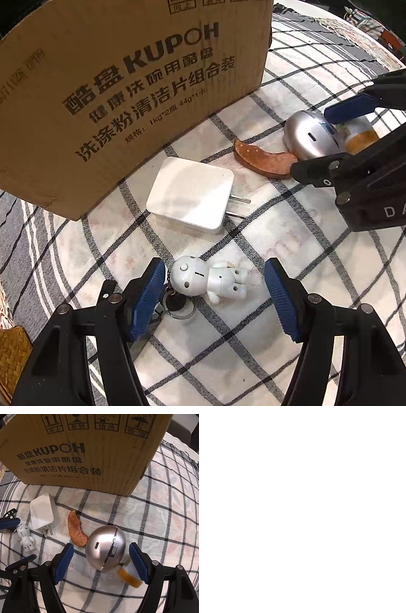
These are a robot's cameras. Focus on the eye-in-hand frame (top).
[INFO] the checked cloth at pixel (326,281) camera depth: 12.1 cm
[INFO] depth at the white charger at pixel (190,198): 12.8 cm
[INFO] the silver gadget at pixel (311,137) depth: 12.8 cm
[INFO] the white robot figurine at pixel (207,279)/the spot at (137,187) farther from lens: the spot at (137,187)
